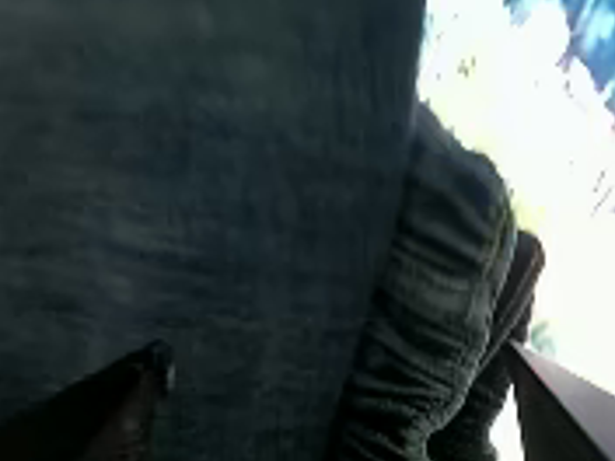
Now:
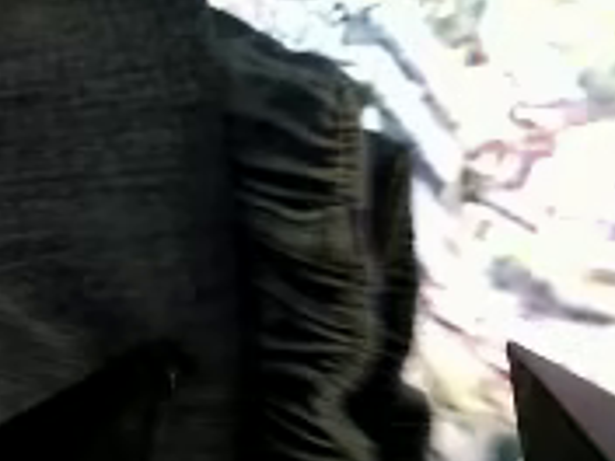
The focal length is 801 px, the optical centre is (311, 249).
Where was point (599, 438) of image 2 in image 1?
on the gripper
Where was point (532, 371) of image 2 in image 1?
on the gripper
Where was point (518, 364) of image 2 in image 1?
on the gripper
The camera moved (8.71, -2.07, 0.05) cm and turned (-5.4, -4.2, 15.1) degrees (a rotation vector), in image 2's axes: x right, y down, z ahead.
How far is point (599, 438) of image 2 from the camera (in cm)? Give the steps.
Same point in image 1: it moves with the camera, so can't triangulate
Estimated depth ≈ 12.3 cm
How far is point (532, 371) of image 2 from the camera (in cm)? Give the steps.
Same point in image 1: it moves with the camera, so can't triangulate
Estimated depth ≈ 14.4 cm
